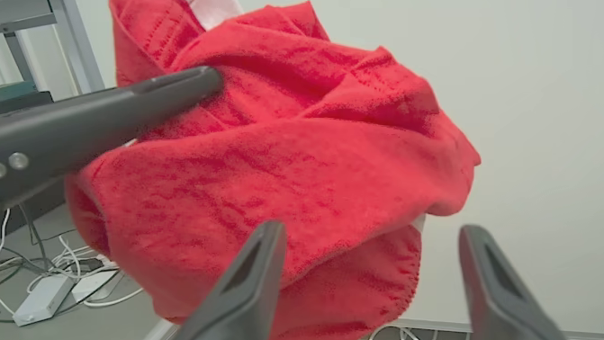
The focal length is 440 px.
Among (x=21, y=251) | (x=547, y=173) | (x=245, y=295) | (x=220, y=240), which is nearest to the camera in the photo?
(x=245, y=295)

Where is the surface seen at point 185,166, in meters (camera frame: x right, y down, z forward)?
(-0.035, -0.001, 0.145)

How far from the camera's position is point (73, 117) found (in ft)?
0.490

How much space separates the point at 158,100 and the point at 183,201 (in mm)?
38

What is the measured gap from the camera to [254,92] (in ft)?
0.562

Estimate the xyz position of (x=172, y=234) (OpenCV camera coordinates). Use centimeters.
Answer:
(-4.0, 2.0, 14.5)

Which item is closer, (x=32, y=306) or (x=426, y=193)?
(x=426, y=193)

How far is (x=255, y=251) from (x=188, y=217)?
0.053 m

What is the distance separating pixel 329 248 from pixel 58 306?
52.99 inches

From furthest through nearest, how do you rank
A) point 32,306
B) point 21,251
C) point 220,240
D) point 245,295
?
point 21,251 → point 32,306 → point 220,240 → point 245,295

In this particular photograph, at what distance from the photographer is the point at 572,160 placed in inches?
22.82

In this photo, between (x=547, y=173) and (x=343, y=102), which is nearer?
(x=343, y=102)

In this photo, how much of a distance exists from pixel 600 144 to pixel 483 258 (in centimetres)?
60.2

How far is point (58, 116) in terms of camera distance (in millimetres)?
148

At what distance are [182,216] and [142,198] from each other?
0.50 inches

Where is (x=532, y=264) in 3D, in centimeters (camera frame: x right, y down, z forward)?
(37.3, 15.3, 65.8)

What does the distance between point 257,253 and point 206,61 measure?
0.318ft

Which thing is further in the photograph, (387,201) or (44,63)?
(44,63)

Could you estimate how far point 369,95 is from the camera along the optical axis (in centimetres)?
15.8

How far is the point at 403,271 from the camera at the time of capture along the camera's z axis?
166mm

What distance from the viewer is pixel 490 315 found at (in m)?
0.075

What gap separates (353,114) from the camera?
15.8 centimetres

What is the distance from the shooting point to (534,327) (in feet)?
0.220
